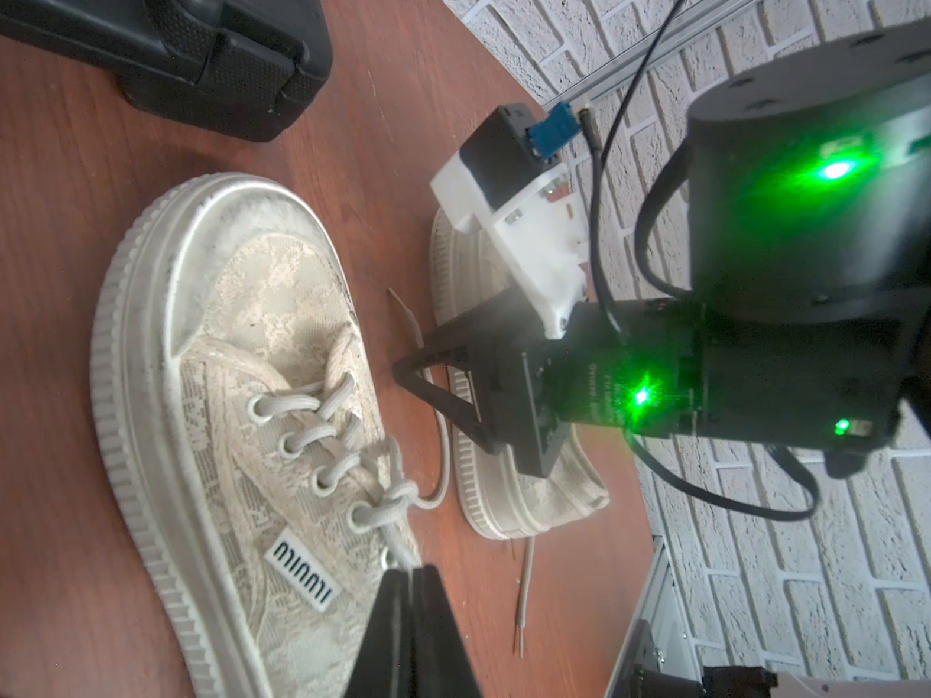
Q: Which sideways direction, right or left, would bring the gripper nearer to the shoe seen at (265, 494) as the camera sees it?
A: left
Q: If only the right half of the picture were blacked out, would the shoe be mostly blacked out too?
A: no
